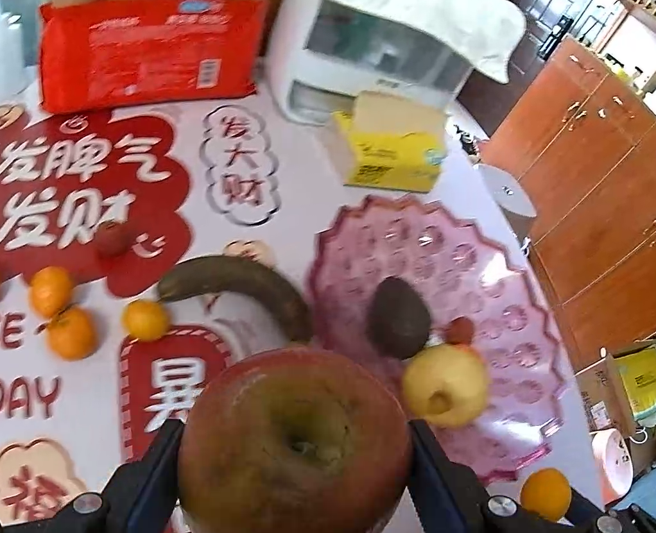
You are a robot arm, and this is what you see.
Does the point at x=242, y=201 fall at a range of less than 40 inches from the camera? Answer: yes
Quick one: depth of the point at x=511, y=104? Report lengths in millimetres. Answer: 2480 millimetres
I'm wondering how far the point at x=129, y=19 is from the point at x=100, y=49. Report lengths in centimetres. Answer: 4.9 centimetres
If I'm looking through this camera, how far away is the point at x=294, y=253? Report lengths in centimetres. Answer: 38.5 centimetres
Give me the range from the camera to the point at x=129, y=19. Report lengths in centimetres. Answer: 34.3 centimetres
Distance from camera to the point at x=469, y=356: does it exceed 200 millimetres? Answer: yes
